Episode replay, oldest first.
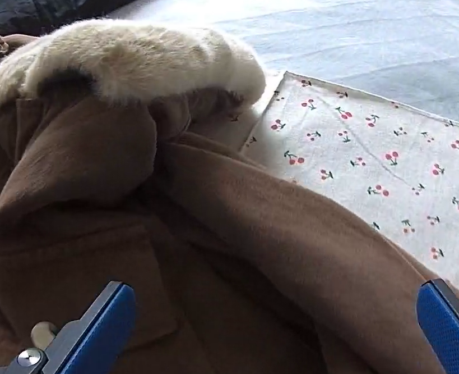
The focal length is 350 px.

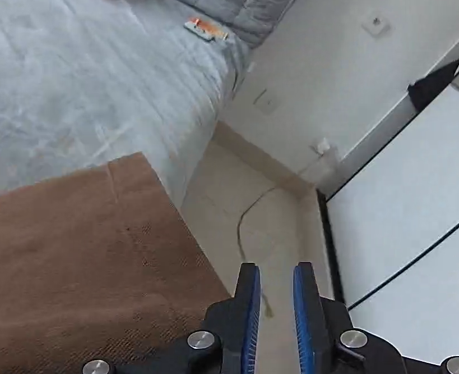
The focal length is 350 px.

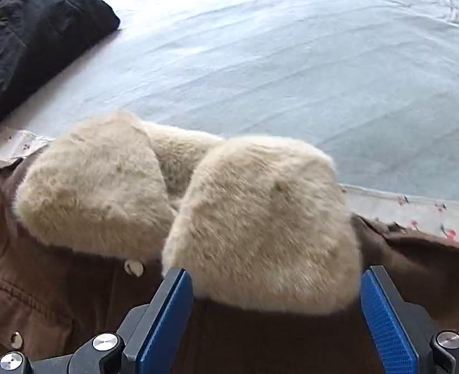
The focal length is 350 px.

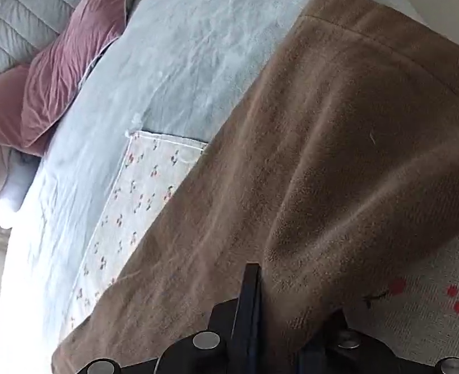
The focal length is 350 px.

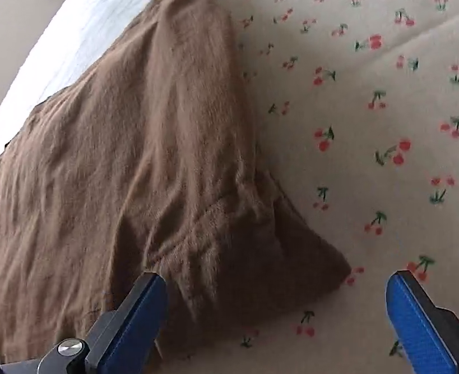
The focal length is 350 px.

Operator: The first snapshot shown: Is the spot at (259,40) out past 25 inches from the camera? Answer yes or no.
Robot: No.
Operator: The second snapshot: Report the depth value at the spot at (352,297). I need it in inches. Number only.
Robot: 40.9
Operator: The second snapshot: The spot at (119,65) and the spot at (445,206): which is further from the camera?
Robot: spot at (445,206)
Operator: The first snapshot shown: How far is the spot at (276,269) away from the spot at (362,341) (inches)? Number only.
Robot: 2.2
